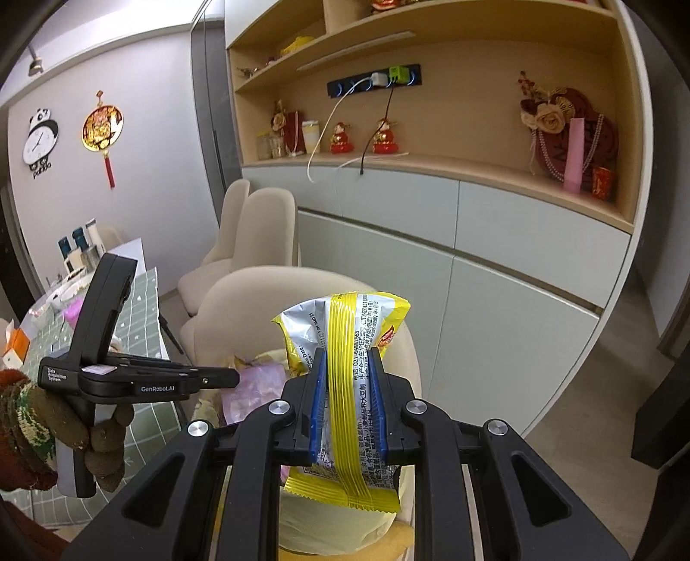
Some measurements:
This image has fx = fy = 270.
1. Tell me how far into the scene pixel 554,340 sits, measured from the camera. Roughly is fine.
about 19 inches
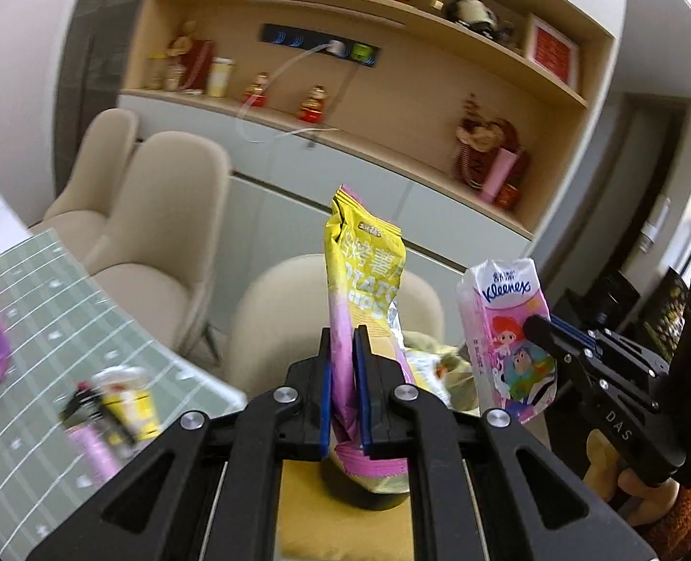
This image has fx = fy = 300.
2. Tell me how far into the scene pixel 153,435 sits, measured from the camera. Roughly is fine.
about 9 inches
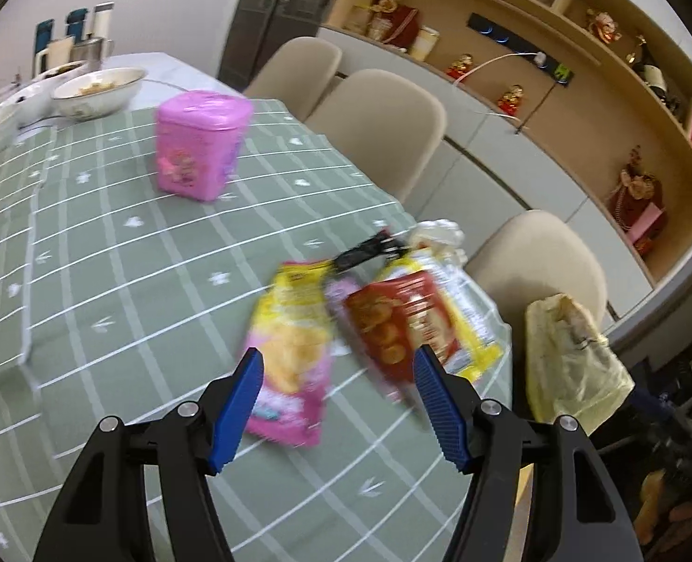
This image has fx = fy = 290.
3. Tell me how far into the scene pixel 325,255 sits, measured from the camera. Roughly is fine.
about 11 inches
